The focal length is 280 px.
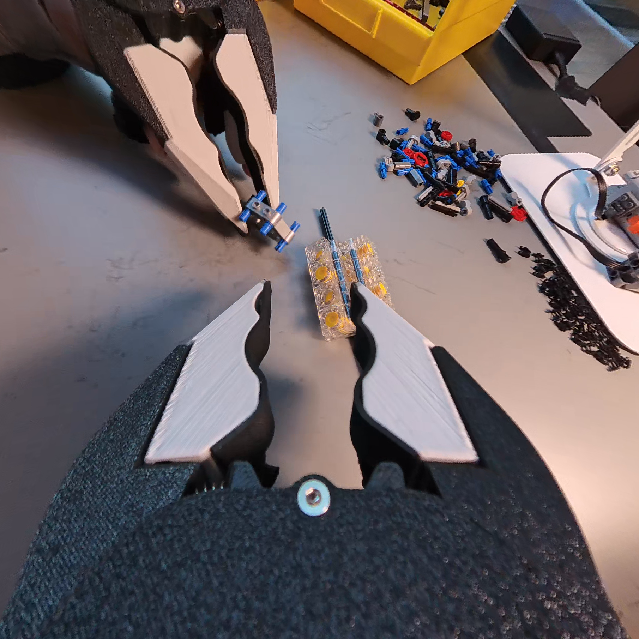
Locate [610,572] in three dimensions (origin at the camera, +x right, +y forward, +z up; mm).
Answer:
(161, 164, -140)

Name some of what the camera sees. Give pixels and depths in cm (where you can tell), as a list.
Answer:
- grey table (85, 307): 16.4 cm
- clear block (345, 288)
- yellow bin (396, 32): 29.2 cm

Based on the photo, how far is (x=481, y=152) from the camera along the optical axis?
0.966 feet

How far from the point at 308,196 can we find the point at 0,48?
241 mm

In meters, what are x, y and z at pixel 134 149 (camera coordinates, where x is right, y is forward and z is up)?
(-0.144, 0.216, 0.133)

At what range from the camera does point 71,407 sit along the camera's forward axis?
0.143m

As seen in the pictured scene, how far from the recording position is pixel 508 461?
63 mm

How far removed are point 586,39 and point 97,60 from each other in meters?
4.060

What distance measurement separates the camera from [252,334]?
100mm

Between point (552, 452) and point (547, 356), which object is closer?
point (552, 452)

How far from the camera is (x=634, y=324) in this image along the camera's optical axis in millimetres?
241

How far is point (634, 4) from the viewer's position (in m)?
3.092

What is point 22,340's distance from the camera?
15.0 cm

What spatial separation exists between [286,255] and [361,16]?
0.303 metres

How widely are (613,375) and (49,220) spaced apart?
16.24 inches

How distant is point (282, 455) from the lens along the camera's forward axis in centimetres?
15.4

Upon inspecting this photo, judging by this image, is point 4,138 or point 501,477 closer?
point 501,477

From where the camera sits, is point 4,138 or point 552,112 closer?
point 4,138
